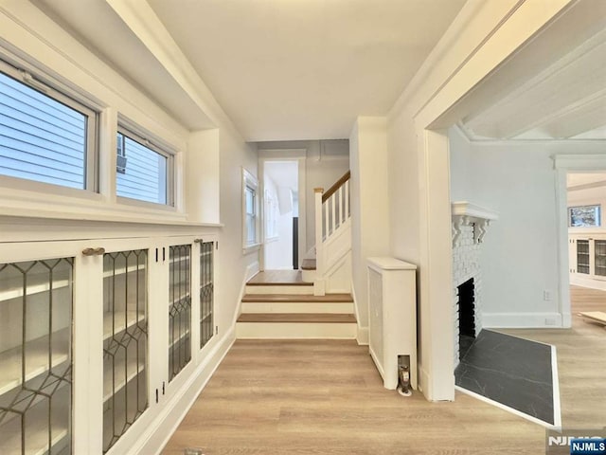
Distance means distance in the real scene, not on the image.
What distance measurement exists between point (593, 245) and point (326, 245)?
6412mm

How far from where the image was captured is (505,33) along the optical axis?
114 cm

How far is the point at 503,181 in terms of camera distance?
331cm

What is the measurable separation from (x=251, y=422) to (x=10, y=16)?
2.32m

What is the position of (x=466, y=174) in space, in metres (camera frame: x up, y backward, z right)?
(0.64, -3.13, 1.98)

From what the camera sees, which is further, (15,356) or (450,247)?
(450,247)

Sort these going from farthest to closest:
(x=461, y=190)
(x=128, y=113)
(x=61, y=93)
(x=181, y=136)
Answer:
(x=461, y=190) > (x=181, y=136) > (x=128, y=113) > (x=61, y=93)

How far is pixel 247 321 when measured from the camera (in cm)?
292

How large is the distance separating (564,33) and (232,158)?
2671 mm

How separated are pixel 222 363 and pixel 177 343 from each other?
775mm

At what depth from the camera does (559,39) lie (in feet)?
3.40

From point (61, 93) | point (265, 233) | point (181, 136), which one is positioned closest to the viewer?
point (61, 93)

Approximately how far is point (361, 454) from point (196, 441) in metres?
0.95

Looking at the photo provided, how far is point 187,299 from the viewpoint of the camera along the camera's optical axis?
190 centimetres

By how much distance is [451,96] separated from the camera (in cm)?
157

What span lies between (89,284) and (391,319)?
1880 millimetres

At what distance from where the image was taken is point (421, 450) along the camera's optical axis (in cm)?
145

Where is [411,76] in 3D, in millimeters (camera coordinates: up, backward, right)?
(1145, -1961, 822)

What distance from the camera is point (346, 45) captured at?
161 cm

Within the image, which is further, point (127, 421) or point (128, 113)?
point (128, 113)

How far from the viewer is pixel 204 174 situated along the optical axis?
2465 millimetres

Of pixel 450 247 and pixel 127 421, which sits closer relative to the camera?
pixel 127 421

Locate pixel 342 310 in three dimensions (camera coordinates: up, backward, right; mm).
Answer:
(-990, -3090, 469)
